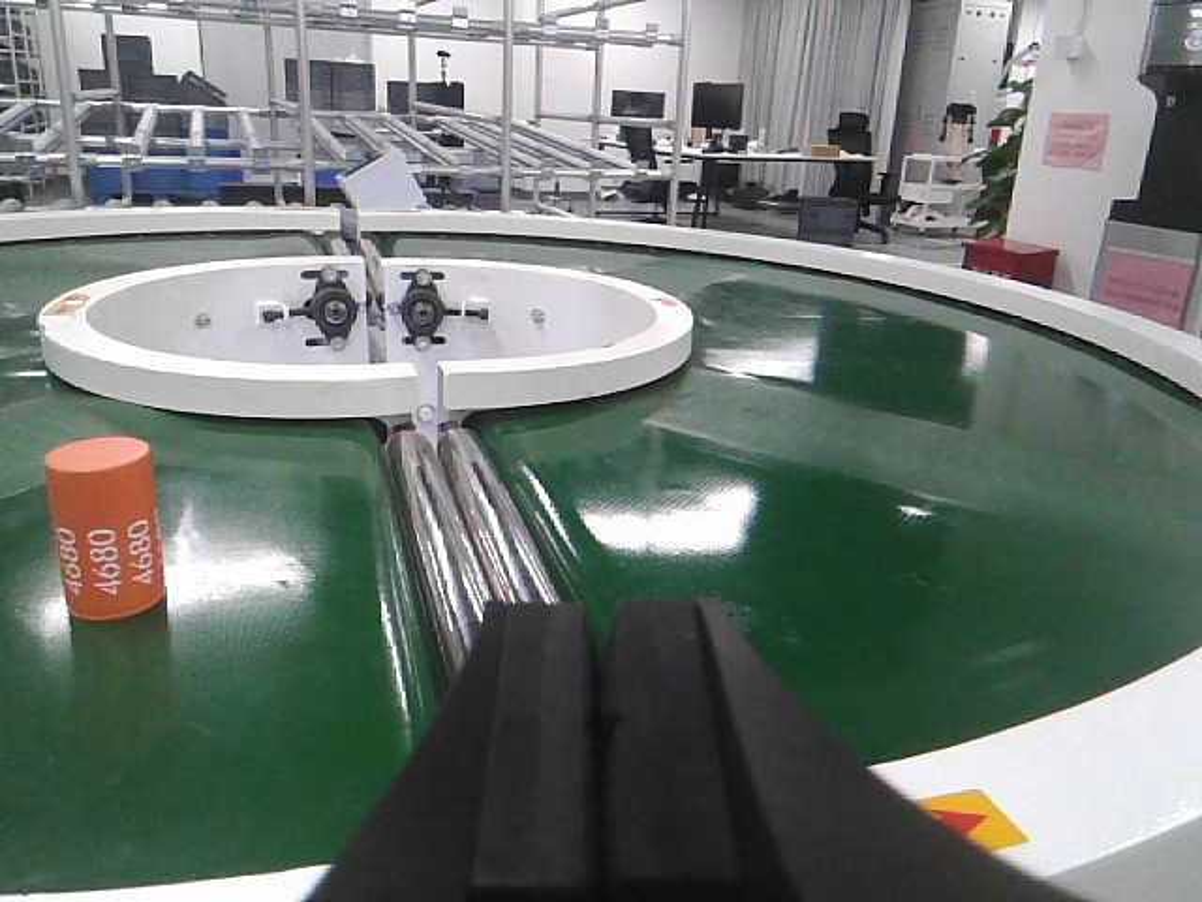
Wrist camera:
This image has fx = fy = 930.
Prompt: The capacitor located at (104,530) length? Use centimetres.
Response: 8.6 centimetres

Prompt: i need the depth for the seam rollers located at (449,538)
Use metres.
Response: 0.542 metres

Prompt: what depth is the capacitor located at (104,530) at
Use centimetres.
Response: 42.9 centimetres

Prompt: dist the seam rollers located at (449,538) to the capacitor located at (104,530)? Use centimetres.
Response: 18.0 centimetres

